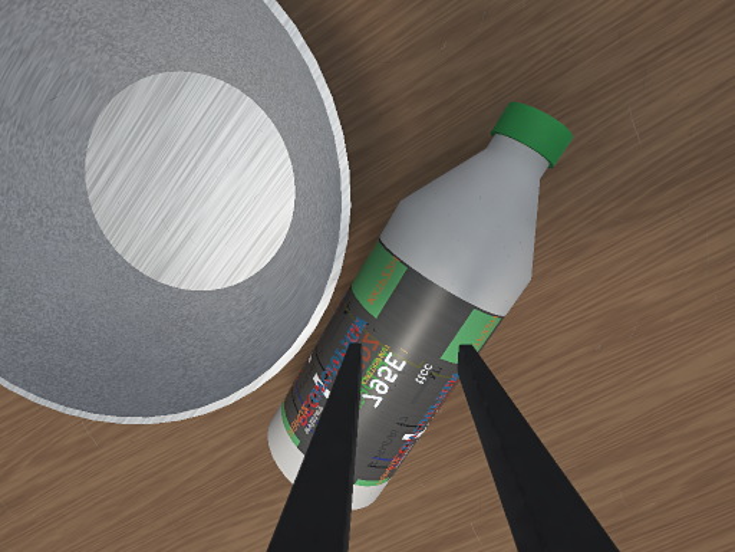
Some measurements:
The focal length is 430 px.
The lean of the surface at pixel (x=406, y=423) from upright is 61 degrees.
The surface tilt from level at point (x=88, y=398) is 81 degrees.
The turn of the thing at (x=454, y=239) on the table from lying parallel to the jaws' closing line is 60 degrees.
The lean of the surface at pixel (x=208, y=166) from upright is 90 degrees.
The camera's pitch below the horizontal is 76 degrees.
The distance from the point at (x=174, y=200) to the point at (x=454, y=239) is 6 inches.
